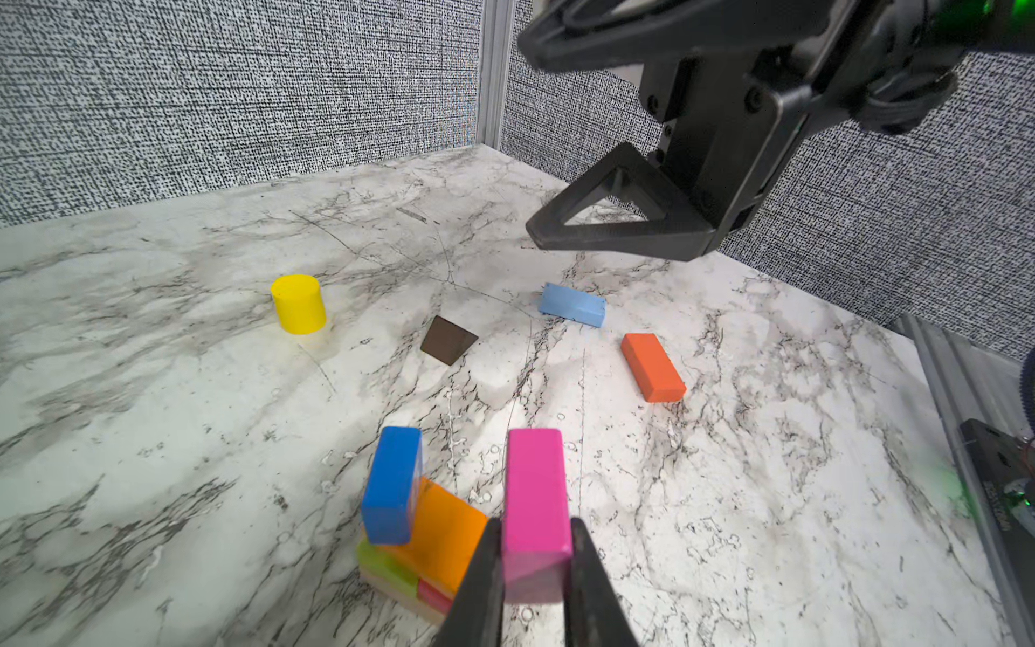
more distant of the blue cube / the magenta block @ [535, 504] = blue cube
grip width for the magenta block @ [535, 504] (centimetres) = 1.5
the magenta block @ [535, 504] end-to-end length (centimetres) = 3.7
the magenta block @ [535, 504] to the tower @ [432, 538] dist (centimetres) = 8.3
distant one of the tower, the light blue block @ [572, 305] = light blue block
